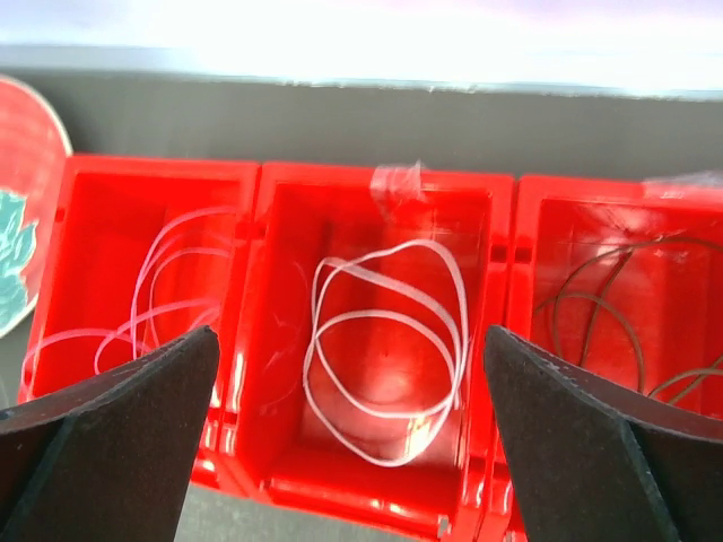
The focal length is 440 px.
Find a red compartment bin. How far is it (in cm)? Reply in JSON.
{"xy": [318, 211], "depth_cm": 25.1}
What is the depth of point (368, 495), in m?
0.223
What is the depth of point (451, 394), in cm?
25.4
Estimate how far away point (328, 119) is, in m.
0.300
